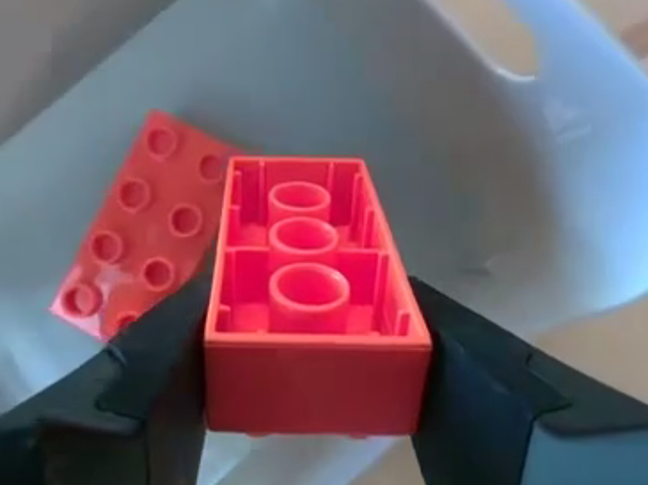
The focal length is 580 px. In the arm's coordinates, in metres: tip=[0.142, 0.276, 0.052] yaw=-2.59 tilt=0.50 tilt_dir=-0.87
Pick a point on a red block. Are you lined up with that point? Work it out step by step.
Red block: at (313, 299)
Going straight down, the gripper lands at: (307, 306)
Offset right in the image ≈ 0.001 m
Offset up in the image ≈ 0.002 m
Image right, in the arm's axes = (cos(yaw), sin(yaw)) = (cos(-2.59), sin(-2.59)) = (-0.852, -0.524)
Image up, in the arm's axes = (-sin(yaw), cos(yaw)) = (0.524, -0.852)
Move = offset right × image right + offset up × image up = 0.001 × (-0.852, -0.524) + 0.002 × (0.524, -0.852) = (0.000, -0.002) m
Goal = tip + move = (0.142, 0.276) + (0.000, -0.002) = (0.142, 0.274) m
Length of the move = √(0.000² + (-0.002)²) = 0.002 m
Lined up (within 0.02 m)? 0.002 < 0.02, so yes
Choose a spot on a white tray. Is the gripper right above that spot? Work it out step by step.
White tray: at (570, 114)
Going straight down, the gripper lands at: (307, 306)
Offset right in the image ≈ 0.054 m
Offset up in the image ≈ 0.038 m
Image right, in the arm's axes = (cos(yaw), sin(yaw)) = (cos(-2.59), sin(-2.59)) = (-0.852, -0.524)
Image up, in the arm's axes = (-sin(yaw), cos(yaw)) = (0.524, -0.852)
Move = offset right × image right + offset up × image up = 0.054 × (-0.852, -0.524) + 0.038 × (0.524, -0.852) = (-0.026, -0.061) m
Goal = tip + move = (0.142, 0.276) + (-0.026, -0.061) = (0.116, 0.215) m
Length of the move = √((-0.026)² + (-0.061)²) = 0.066 m
Lined up (within 0.02 m)? 0.066 ≥ 0.02, so no
